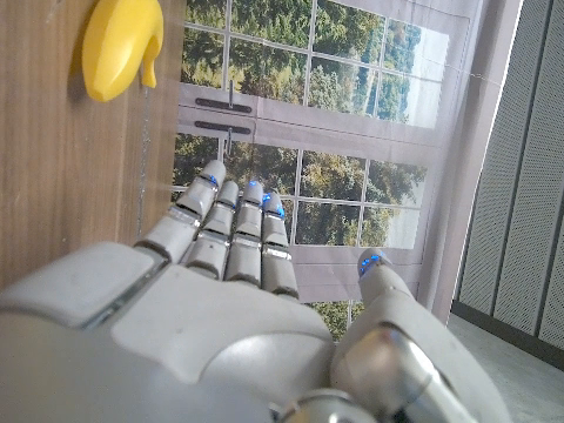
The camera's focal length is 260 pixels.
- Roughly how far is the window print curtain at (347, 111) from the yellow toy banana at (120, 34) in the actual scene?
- The 3D distance between the window print curtain at (347, 111) and the yellow toy banana at (120, 34) comes to 0.60 m.
